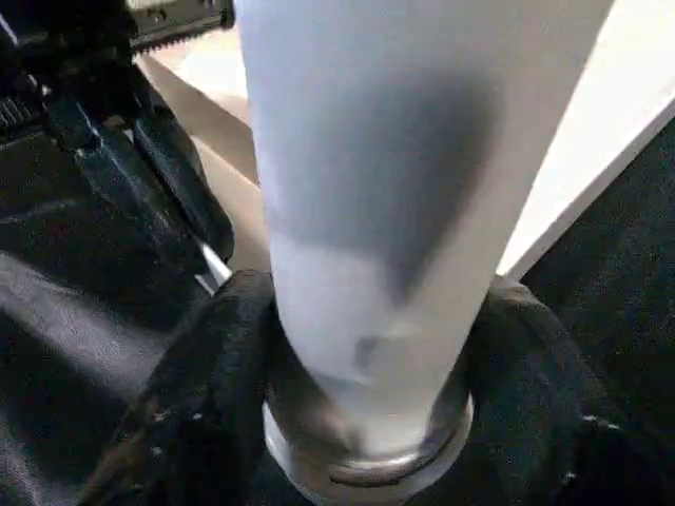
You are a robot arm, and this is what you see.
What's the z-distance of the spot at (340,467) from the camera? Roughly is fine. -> 3 in
